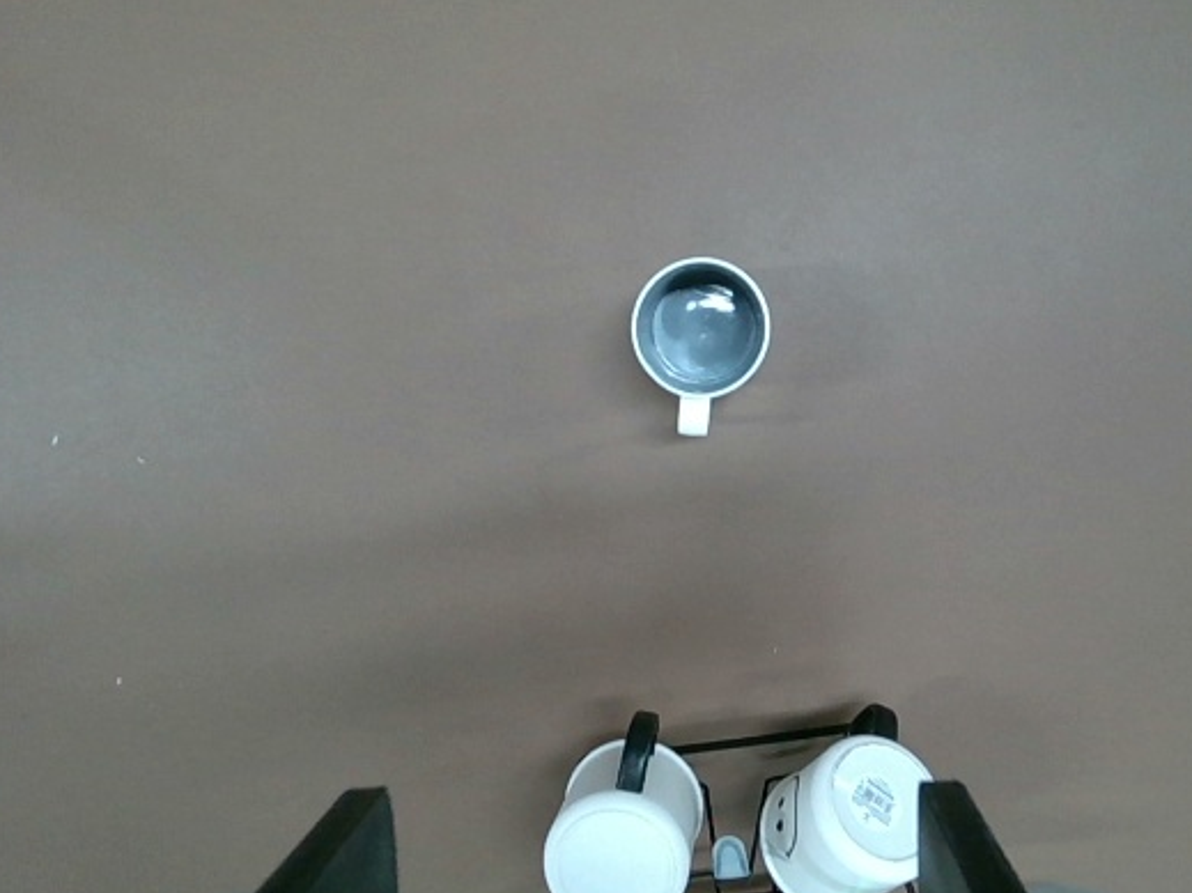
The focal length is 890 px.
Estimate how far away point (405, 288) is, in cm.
61.7
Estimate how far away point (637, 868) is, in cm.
51.0
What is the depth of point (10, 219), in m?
0.618
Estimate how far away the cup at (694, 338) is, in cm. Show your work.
Physical span: about 8.3 cm
Edge pixels: (639, 296), (748, 380)
Span in the image = sqrt((748 - 639)^2 + (380 - 296)^2) = 138 px
Distance from the camera = focal length * physical span / span in the image = 890 * 8.3 / 138 = 53.5 cm
